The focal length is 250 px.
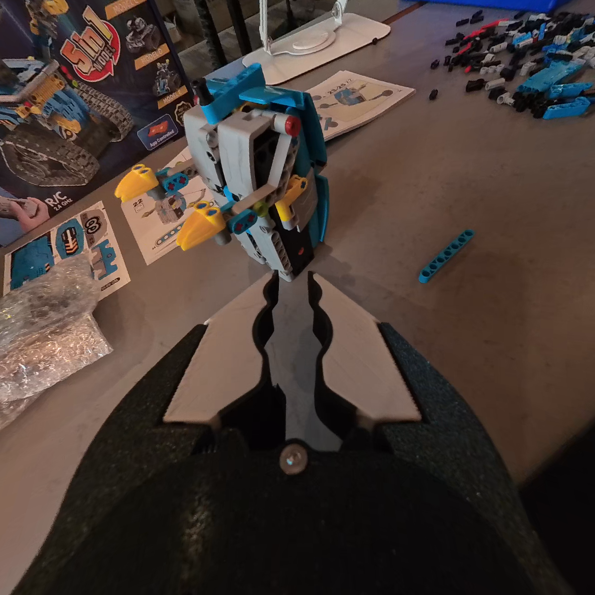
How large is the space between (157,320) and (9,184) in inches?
10.45

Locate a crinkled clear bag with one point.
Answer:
[41, 328]

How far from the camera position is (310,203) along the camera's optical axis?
162mm

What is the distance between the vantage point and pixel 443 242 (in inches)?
7.65

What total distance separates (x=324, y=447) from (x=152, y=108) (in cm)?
43.6

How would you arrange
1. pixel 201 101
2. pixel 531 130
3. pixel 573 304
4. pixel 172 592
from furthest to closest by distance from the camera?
pixel 531 130
pixel 573 304
pixel 201 101
pixel 172 592

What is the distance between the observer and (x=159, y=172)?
151 millimetres

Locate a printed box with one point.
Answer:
(64,96)

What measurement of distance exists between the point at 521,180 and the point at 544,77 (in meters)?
0.150

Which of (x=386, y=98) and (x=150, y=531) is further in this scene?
(x=386, y=98)

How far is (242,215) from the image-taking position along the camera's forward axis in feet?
0.386

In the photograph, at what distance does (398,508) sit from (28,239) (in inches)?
18.25

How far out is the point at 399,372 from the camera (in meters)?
0.075

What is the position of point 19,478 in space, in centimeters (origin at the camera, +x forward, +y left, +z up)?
(17.0, 18.9, -12.3)

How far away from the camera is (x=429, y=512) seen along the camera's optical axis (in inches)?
1.74

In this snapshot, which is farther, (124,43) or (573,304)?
(124,43)

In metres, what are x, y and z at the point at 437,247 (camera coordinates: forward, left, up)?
(0.193, -0.109, 0.038)

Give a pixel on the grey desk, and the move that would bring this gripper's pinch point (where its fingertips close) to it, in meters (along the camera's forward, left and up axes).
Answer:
(451, 354), offset (0.002, -0.095, -0.050)

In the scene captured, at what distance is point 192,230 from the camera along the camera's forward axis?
0.345ft

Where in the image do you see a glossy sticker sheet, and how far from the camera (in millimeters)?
(64, 238), 300 millimeters

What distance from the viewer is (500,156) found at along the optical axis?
22.6 cm
